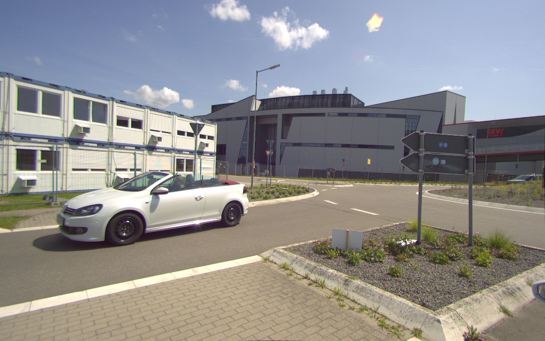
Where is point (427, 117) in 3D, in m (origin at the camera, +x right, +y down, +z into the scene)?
(30.83, -10.71, 56.37)

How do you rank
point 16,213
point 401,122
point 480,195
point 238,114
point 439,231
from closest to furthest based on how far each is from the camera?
point 439,231, point 16,213, point 480,195, point 401,122, point 238,114

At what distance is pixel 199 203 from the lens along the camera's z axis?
6.46 m

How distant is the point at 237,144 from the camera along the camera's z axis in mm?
68445

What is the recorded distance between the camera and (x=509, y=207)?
11.7 metres

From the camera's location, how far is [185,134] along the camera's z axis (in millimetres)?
22848

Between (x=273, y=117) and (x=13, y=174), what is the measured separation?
56189 millimetres

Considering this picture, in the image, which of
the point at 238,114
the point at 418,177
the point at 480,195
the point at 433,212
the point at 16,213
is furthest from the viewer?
the point at 238,114

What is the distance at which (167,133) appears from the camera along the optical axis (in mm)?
21306

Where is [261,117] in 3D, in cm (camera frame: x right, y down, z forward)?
(-333, -1307, 6879)

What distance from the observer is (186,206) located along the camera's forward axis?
6.20 m

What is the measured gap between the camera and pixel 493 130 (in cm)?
6037

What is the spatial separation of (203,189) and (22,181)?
12633mm

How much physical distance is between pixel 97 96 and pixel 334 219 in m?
16.1

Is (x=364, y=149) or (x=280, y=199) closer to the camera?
(x=280, y=199)

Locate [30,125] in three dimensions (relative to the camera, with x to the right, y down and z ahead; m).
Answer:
(-12.23, -2.25, 14.02)

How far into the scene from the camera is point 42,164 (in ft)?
53.4

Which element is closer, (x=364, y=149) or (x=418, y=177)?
(x=418, y=177)

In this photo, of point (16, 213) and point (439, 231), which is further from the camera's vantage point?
point (16, 213)

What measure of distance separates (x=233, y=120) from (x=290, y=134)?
54.5 ft

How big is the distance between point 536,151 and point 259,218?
59038 millimetres

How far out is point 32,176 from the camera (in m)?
13.8

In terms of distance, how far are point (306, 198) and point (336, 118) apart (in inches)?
1846
